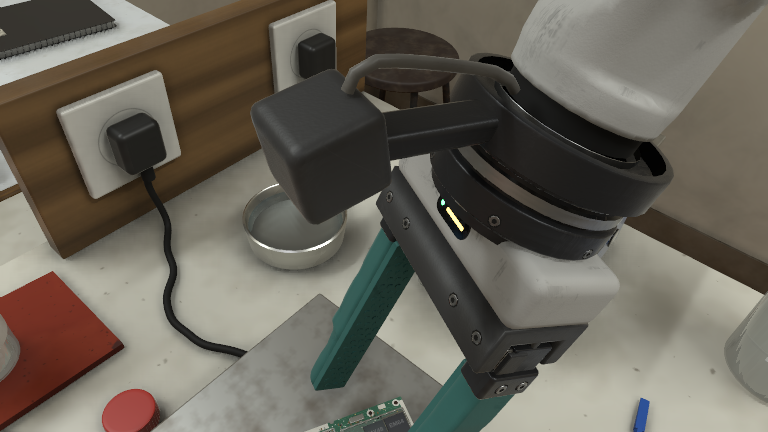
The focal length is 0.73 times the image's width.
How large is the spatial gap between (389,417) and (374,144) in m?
0.21

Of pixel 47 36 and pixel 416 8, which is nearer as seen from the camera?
pixel 47 36

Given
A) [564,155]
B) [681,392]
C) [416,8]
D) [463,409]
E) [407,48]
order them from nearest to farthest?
[564,155] → [463,409] → [681,392] → [407,48] → [416,8]

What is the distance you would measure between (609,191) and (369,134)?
0.07 metres

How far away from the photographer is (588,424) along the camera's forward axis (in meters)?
0.39

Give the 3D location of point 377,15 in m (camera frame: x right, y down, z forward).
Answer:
(-0.023, -0.695, 1.956)

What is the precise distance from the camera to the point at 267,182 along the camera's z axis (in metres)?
0.56

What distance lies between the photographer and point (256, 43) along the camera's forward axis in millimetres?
521

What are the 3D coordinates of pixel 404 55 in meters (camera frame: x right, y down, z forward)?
(0.005, -0.036, 0.125)

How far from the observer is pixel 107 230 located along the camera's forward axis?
0.49m

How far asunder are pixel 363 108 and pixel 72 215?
16.51 inches

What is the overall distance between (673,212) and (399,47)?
35.56 inches

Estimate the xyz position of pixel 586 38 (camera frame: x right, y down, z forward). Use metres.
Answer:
(0.050, -0.044, 0.140)

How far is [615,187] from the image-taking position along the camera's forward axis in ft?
0.48

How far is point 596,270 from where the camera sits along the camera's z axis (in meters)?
0.17

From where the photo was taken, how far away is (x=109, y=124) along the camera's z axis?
1.424 feet

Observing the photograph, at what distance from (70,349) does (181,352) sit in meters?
0.08

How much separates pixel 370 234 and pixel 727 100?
1231 millimetres

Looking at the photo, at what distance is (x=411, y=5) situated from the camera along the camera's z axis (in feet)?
6.03

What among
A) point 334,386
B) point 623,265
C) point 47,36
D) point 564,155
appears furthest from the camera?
point 47,36

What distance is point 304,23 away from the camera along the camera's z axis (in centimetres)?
54.4

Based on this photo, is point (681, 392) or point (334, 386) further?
point (681, 392)

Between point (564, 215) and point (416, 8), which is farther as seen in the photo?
point (416, 8)
